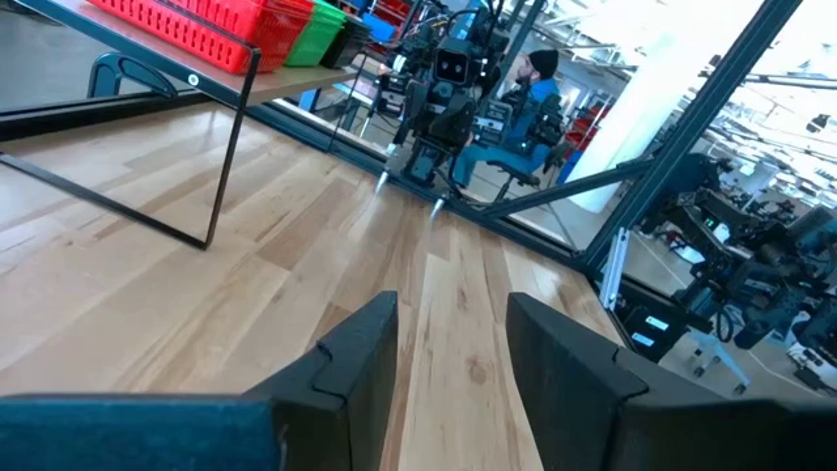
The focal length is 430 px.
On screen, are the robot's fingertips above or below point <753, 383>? Above.
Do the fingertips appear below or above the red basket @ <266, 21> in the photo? Below.
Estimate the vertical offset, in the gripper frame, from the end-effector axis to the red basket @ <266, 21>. Up: 10.2 cm.
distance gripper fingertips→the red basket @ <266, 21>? 30.5 cm.
